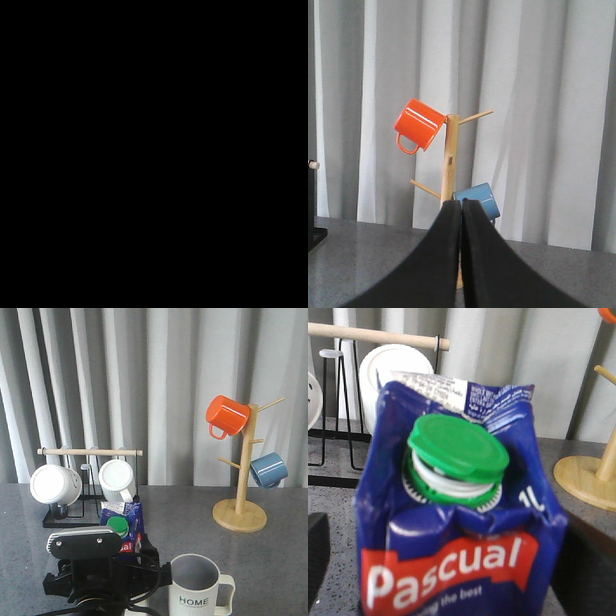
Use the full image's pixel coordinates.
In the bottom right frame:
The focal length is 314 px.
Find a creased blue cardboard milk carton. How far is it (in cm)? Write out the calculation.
Location: (457, 533)
Edge pixels: (356, 494), (554, 494)
Size in the image = 554 - 356 = 198 px
Physical size ~ 4.8 cm
Distance = focal length * physical size / size in the image = 314 * 4.8 / 198 = 7.6 cm
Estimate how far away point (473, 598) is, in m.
0.082
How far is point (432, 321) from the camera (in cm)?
51.1
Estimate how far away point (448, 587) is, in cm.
7.8
